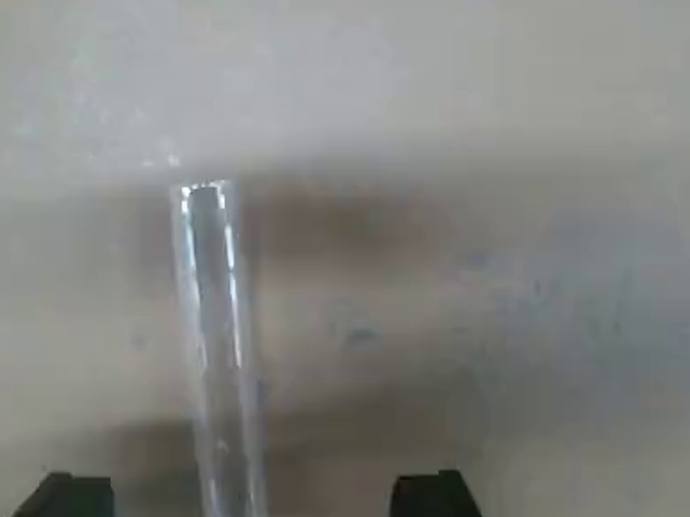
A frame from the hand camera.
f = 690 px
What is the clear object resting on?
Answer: A pale, smudged surface
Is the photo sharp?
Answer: No, the photo is rather blurry and lacks fine detail.
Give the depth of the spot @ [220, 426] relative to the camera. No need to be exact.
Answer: 194 millimeters.
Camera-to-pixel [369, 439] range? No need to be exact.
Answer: Its depth is about 198 millimeters.
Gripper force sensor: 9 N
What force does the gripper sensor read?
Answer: 9 N
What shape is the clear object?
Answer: Long, thin and tube-like
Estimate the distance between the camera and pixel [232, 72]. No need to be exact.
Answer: The depth is 181 millimeters.
